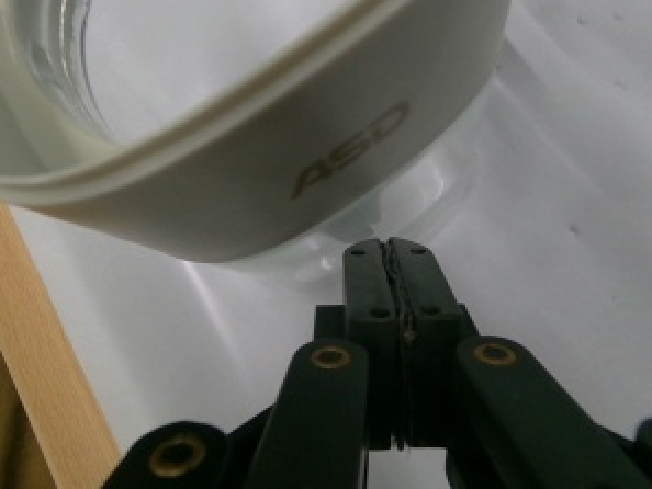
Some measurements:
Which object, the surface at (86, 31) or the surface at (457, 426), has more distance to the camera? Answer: The surface at (86, 31)
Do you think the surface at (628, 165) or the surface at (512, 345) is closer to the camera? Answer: The surface at (512, 345)
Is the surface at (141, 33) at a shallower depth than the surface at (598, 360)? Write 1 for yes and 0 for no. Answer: 0
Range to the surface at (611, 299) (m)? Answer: About 0.129 meters
